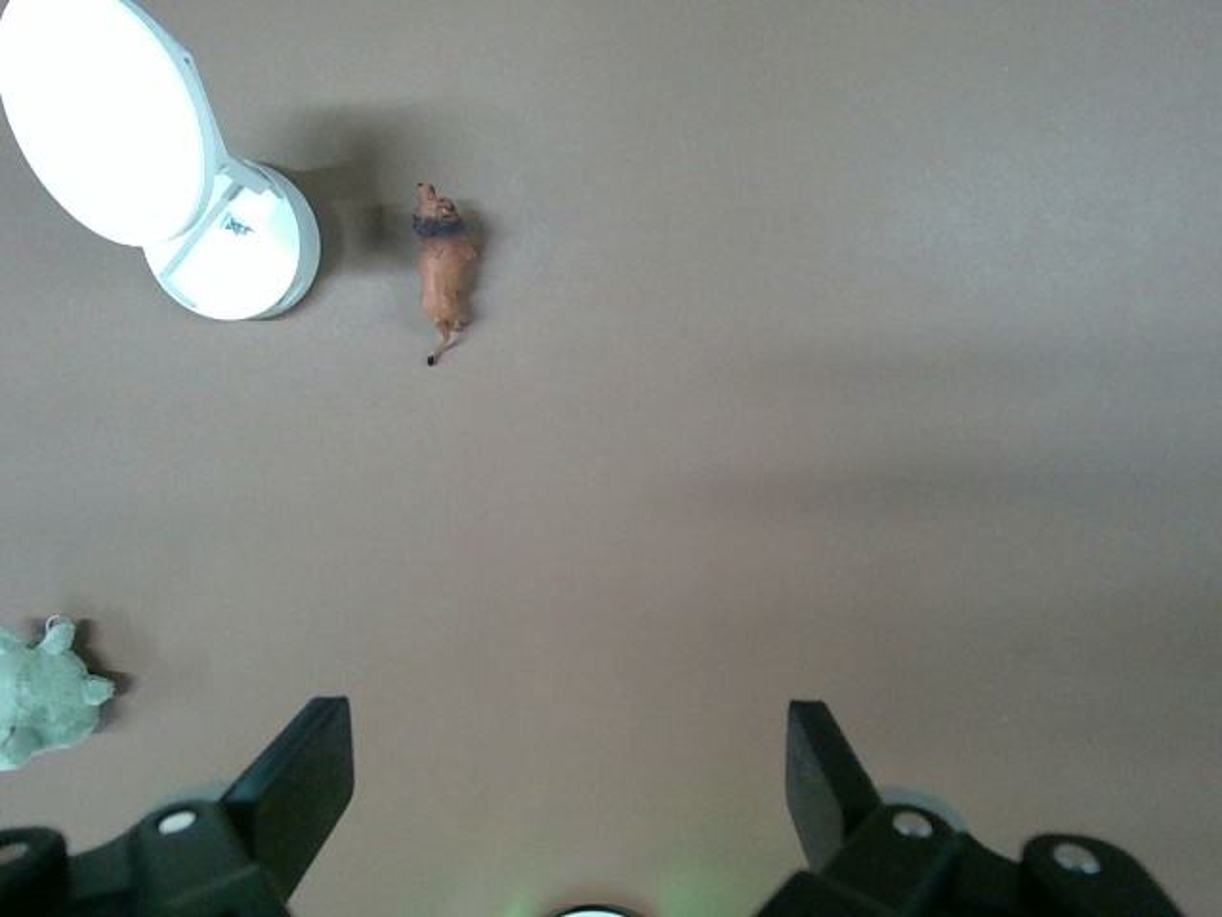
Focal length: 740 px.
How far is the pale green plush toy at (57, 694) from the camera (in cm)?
62.5
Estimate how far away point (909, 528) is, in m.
0.61
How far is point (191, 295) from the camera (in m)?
0.54
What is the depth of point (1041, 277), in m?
0.56
